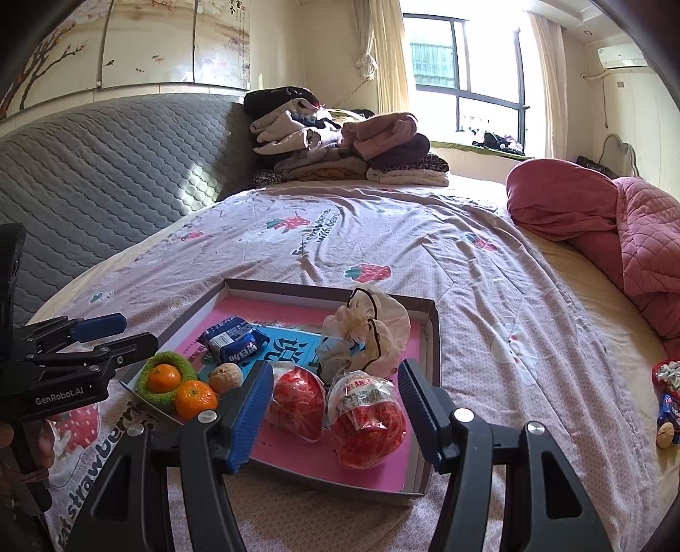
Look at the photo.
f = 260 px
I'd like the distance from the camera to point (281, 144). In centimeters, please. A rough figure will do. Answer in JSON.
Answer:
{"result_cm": 111}
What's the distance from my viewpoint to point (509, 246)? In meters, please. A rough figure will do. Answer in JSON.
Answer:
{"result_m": 0.47}
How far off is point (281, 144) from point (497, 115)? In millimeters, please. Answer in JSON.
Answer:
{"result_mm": 2989}
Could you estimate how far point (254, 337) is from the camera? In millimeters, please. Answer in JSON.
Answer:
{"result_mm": 275}
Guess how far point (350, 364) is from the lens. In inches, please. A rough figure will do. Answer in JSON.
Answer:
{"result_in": 9}
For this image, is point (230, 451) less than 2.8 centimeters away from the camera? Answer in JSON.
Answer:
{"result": false}
